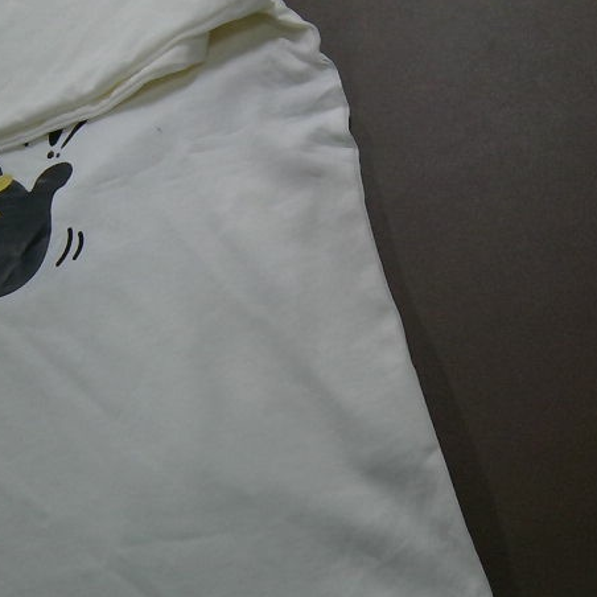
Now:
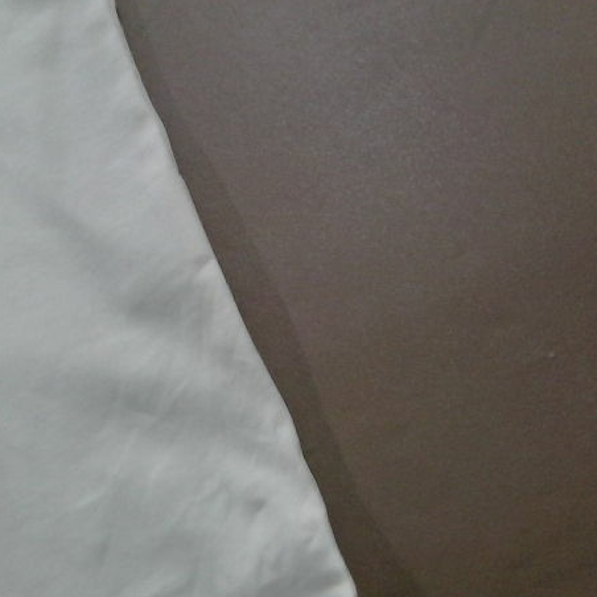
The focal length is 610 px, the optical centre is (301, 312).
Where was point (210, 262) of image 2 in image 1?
[436, 452]
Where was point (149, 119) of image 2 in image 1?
[390, 312]
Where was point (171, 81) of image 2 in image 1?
[408, 276]
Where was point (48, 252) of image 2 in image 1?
[301, 408]
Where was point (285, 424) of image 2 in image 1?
[487, 595]
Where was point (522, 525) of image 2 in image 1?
out of view
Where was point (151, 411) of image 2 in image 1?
[377, 557]
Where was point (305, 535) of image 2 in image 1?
out of view
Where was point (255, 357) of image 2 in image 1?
[465, 535]
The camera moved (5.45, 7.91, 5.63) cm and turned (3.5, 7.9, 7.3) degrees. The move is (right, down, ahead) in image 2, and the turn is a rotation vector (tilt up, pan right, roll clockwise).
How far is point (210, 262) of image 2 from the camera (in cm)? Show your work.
Same point in image 1: (436, 452)
Lens distortion: small
Without the rotation = (436, 452) rotated by (-3.5, -7.9, -7.3) degrees = (370, 475)
Parallax in y = 475 − 262 = 213 px
Pixels from centre = 475 − 312 = 163 px
Depth = (focal length × move down − pixels from centre × move ahead) ÷ parallax = (610 × 7.91 − 163 × 5.63) ÷ 213 = (4825.1 − 917.69) ÷ 213 = 3907.41 ÷ 213 = 18.3 cm
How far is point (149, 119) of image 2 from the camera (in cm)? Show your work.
Same point in image 1: (390, 312)
Lens distortion: small
Without the rotation = (390, 312) rotated by (-3.5, -7.9, -7.3) degrees = (307, 343)
Parallax in y = 343 − 119 = 224 px
Pixels from centre = 343 − 312 = 31 px
Depth = (focal length × move down − pixels from centre × move ahead) ÷ parallax = (610 × 7.91 − 31 × 5.63) ÷ 224 = (4825.1 − 174.53) ÷ 224 = 4650.57 ÷ 224 = 20.8 cm
